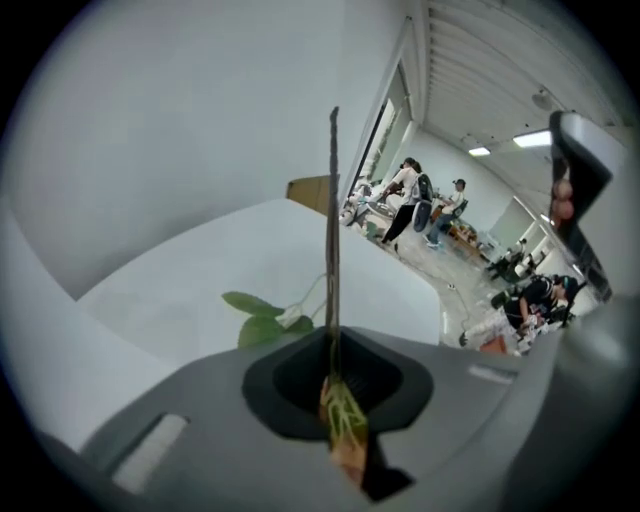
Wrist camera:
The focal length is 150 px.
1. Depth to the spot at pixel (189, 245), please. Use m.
Looks like 0.254 m.
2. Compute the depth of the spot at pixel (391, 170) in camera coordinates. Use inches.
Estimated at 162.3 in.
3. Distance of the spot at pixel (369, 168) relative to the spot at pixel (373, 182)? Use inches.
They're about 21.8 in apart.
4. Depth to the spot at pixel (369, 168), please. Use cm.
301.2 cm, roughly.
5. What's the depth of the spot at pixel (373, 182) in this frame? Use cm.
I'd estimate 350.4 cm.
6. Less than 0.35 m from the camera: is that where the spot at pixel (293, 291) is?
Yes
